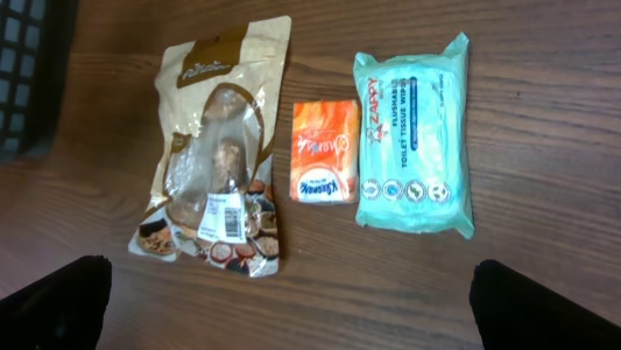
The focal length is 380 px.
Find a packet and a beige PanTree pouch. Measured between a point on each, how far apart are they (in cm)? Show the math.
Packet: pixel (416, 202), depth ≈ 25.1 cm
Beige PanTree pouch: pixel (209, 219), depth ≈ 32.0 cm
Difference across the image ≈ 15.6 cm
Depth difference = 32.0 - 25.1 = 6.9 cm
Straight-line distance = √(difference across the image² + depth difference²) = √(15.6² + 6.9²) = 17.1 cm
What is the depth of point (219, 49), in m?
0.355
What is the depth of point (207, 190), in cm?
33.0
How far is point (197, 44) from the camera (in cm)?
38.2
